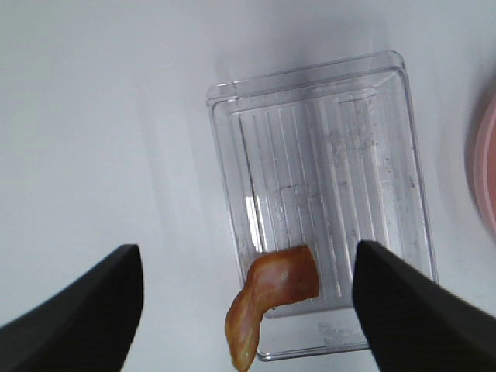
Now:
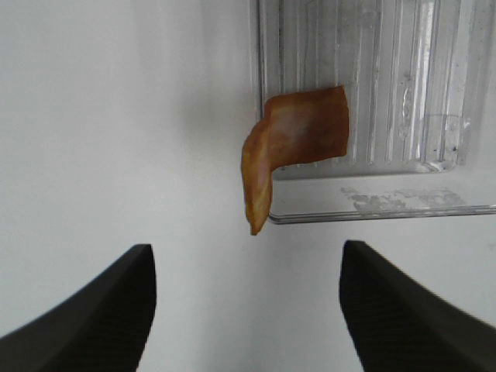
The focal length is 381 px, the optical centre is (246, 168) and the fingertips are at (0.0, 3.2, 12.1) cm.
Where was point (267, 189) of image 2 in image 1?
[252, 337]
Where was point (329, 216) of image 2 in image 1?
[304, 352]
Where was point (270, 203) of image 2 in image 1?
[256, 347]
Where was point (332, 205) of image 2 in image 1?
[309, 341]
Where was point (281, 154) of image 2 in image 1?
[269, 299]
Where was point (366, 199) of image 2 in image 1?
[334, 334]
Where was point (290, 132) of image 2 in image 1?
[274, 281]
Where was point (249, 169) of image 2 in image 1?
[231, 333]
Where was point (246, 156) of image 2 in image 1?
[227, 324]
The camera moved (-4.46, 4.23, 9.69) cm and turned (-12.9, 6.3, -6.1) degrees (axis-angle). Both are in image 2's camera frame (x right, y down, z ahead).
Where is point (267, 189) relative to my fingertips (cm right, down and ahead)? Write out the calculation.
Match in image 1: (252, 337)
Lens distortion: small
Corrected for the turn = (252, 337) rotated by (12.9, -6.3, 6.1) degrees = (198, 241)
Parallax in x = 198 - 267 = -69 px
Pixels from centre = 198 - 246 = -48 px
Depth = (focal length * move right - pixels from centre * move ahead) / parallax = (381 * (-4.46) - (-48) * 9.69) / (-69) = (-1699.26 - (-465.12)) / (-69) = -1234.14 / (-69) = 17.9 cm
Right of the camera = (x - centre x) * depth / focal length = (267 - 246) * 17.9 / 381 = 1.0 cm
Down from the camera = (y - centre y) * depth / focal length = (189 - 168) * 17.9 / 381 = 1.0 cm
From the fingertips = (right, down, depth) - fingertips = (1.0, 1.0, 17.9) - (0.0, 3.2, 12.1) = (1.0, -2.2, 5.8) cm
If I closed now, would that point be between the fingertips? no
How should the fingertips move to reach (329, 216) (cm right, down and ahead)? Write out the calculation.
Match in image 1: (304, 352)
Lens distortion: small
Corrected for the turn = (304, 352) rotated by (12.9, -6.3, 6.1) degrees = (245, 257)
Parallax in x = 245 - 329 = -84 px
Pixels from centre = 245 - 246 = -1 px
Depth = (focal length * move right - pixels from centre * move ahead) / parallax = (381 * (-4.46) - (-1) * 9.69) / (-84) = (-1699.26 - (-9.69)) / (-84) = -1689.57 / (-84) = 20.1 cm
Right of the camera = (x - centre x) * depth / focal length = (329 - 246) * 20.1 / 381 = 4.4 cm
Down from the camera = (y - centre y) * depth / focal length = (216 - 168) * 20.1 / 381 = 2.5 cm
From the fingertips = (right, down, depth) - fingertips = (4.4, 2.5, 20.1) - (0.0, 3.2, 12.1) = (4.4, -0.7, 8.0) cm
If I closed now, would that point be between the fingertips? no
